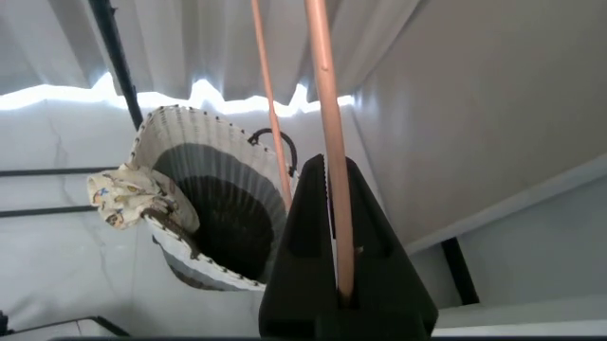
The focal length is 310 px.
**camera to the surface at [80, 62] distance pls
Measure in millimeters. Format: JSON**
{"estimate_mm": 1071}

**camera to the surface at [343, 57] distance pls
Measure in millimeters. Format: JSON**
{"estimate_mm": 1291}

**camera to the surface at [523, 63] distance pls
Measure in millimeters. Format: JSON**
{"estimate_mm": 832}

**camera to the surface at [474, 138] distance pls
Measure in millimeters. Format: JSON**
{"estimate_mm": 960}

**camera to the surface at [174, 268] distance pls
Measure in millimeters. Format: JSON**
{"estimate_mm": 877}

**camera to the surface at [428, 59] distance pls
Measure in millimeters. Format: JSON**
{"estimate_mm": 1128}

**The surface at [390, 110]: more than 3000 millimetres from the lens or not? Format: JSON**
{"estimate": false}

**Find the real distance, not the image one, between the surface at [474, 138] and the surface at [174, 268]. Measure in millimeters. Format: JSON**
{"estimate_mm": 993}

